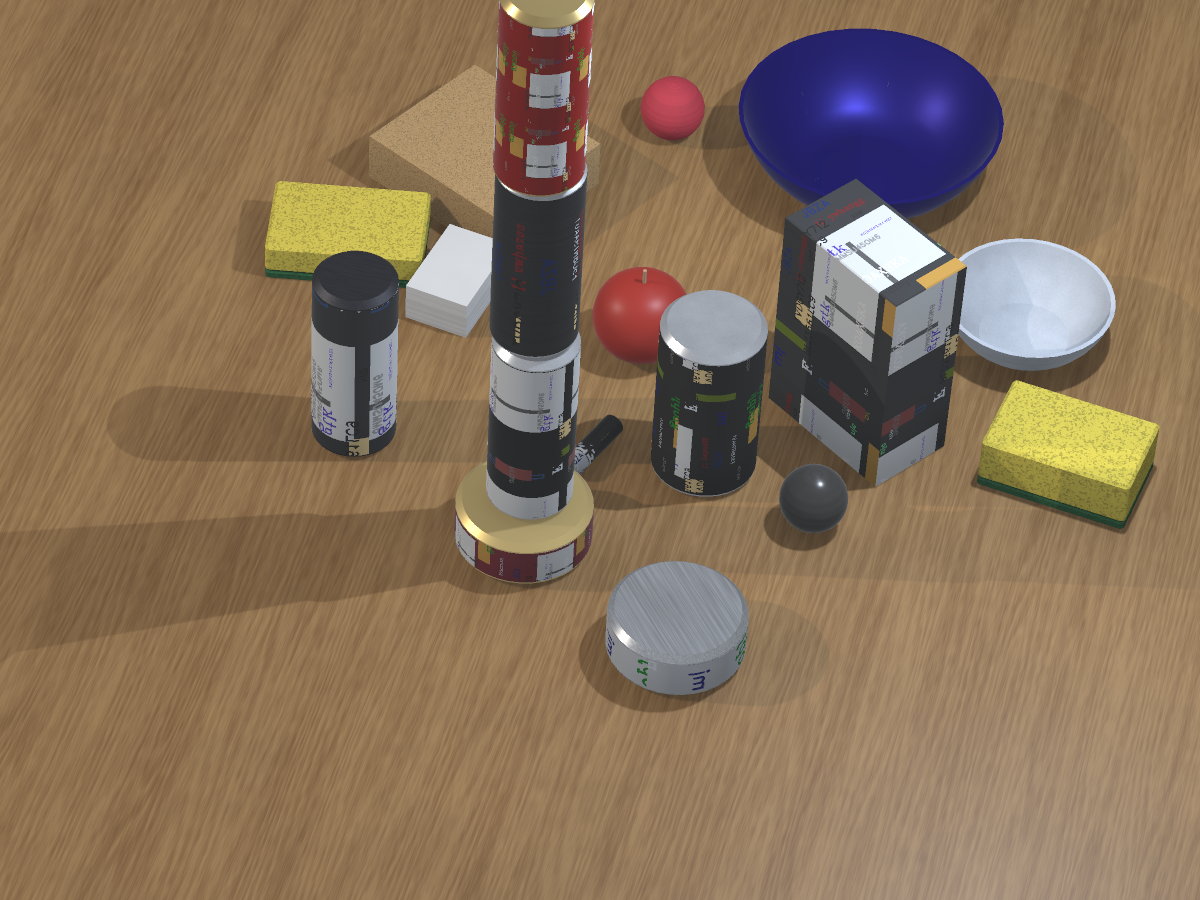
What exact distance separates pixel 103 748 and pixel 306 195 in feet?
1.545

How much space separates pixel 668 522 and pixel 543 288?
0.247m

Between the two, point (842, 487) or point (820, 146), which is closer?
point (842, 487)

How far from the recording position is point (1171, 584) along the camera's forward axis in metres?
3.116

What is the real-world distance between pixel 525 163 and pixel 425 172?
17.20 inches

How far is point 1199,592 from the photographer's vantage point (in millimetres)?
3112

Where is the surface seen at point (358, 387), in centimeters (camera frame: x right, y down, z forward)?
(-14.9, -3.8, 311.6)

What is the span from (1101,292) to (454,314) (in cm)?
41.6

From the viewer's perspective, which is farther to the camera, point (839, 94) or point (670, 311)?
point (839, 94)

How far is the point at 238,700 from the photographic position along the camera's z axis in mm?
3016

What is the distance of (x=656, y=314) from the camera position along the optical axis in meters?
3.194

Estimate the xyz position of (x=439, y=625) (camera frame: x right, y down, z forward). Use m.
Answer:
(-0.097, 0.106, 3.066)

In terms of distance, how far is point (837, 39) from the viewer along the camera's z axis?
3.390 meters

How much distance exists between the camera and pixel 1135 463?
3.135m

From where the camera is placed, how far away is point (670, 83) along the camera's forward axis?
132.39 inches

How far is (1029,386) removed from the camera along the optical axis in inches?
125.19

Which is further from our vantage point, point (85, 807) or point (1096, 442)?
point (1096, 442)
